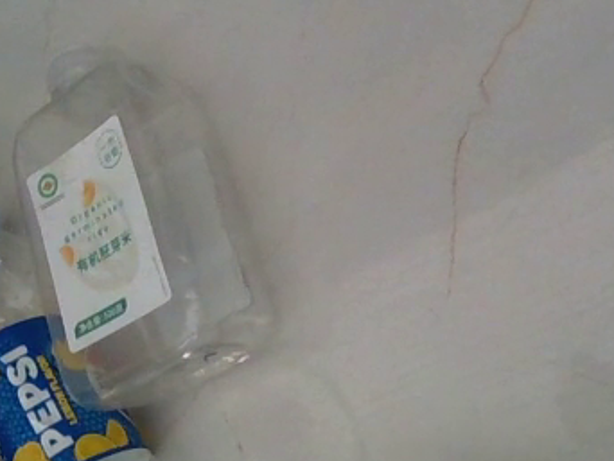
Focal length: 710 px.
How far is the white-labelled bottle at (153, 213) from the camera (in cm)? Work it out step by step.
Physical size ≈ 9.2 cm
Opposite edges: (33, 248), (233, 190)
Size in pixels = √((233 − 33)² + (248 − 190)²) = 208 px
Distance from the camera = focal length × physical size / size in pixels = 710 × 9.2 / 208 = 31.4 cm
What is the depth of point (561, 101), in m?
0.271
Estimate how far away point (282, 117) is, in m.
0.324
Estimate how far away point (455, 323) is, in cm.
28.2
